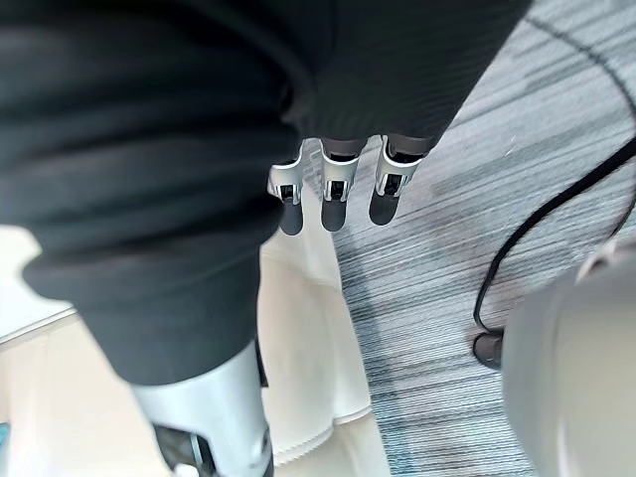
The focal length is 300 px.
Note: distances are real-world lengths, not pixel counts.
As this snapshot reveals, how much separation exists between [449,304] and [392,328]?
10.7 cm

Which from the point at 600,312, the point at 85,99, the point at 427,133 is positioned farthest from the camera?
the point at 600,312

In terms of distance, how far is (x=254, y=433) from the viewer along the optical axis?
7.4 cm

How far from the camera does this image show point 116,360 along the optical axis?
6.0 cm

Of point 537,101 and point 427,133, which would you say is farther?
point 537,101

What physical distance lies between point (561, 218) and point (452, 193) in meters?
0.16

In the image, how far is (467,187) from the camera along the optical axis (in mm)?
534

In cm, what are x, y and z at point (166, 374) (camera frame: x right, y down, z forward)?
(-3.0, 2.5, 6.2)

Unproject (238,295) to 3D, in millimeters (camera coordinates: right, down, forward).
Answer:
(-15, 9, 63)

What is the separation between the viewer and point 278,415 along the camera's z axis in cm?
26.7

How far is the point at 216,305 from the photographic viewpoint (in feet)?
0.20

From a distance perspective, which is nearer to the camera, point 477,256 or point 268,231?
point 268,231

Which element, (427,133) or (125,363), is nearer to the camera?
(125,363)

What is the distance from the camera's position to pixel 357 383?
0.43 meters

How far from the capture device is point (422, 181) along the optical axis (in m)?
0.57

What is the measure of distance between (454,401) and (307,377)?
12.28 inches

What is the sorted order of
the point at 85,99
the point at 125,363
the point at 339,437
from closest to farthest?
the point at 85,99 < the point at 125,363 < the point at 339,437

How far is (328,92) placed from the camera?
6.9 centimetres

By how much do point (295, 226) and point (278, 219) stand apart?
0.11 m

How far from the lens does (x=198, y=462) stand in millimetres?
69

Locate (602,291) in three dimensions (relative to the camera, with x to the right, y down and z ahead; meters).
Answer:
(0.175, 0.024, 0.178)

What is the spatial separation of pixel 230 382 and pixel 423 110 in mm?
84

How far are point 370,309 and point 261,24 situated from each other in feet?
1.83
